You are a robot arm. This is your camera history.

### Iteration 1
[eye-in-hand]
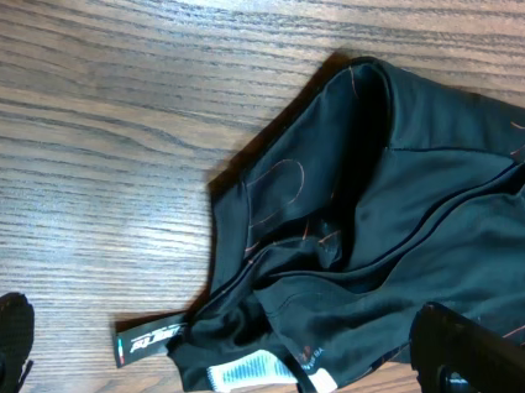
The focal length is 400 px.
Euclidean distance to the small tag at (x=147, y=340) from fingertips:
14 centimetres

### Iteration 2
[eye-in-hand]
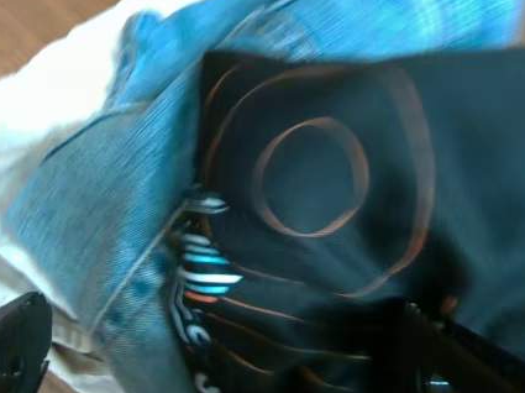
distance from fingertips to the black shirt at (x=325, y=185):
4 centimetres
